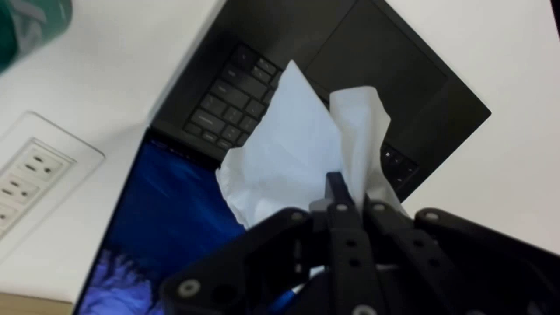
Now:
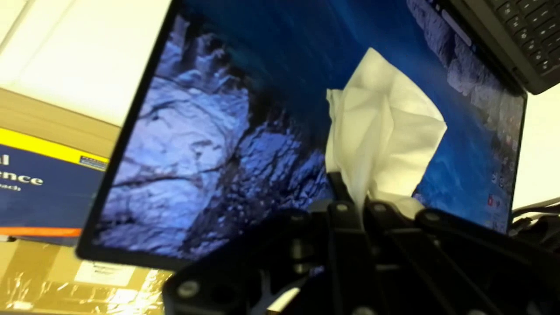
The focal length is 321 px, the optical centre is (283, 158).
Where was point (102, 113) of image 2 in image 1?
[49, 294]
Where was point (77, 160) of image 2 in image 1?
out of view
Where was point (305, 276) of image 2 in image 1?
on the gripper
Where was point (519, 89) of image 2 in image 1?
hidden
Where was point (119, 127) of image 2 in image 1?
[63, 302]
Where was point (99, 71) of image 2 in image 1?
[50, 264]
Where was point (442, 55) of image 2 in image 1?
hidden
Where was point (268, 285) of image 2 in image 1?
on the gripper
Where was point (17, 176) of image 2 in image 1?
out of view
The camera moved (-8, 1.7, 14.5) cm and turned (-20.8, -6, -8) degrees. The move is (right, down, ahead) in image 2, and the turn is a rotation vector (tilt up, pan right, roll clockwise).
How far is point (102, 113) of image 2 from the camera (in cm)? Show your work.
In image 1: (49, 294)
Lens distortion: small
With the camera's turn undone = (49, 294) rotated by (20.8, 6, 8) degrees = (102, 139)
Disparity in y = 139 − 113 = 26 px
Pixels from centre = 139 − 158 = -19 px
Depth = (focal length × move down − pixels from centre × move ahead) / disparity = (321 × 1.7 − (-19) × 14.5) / 26 = (545.7 − (-275.5)) / 26 = 821.2 / 26 = 31.6 cm
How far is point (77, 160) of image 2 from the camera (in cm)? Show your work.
In image 1: out of view, so can't triangulate
Estimated depth ≈ 30.4 cm
